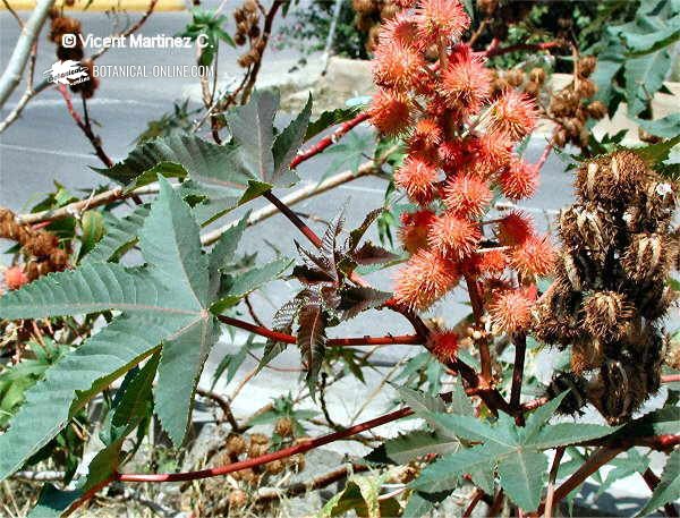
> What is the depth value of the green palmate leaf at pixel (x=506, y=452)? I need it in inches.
23.4 in
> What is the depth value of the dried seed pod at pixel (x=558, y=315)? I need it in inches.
22.8 in
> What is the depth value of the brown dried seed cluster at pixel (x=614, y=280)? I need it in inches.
22.1 in
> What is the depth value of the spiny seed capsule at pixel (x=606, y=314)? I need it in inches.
21.8 in
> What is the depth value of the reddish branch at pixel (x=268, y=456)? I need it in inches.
24.8 in
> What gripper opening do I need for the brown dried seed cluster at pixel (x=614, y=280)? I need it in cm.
4.7 cm
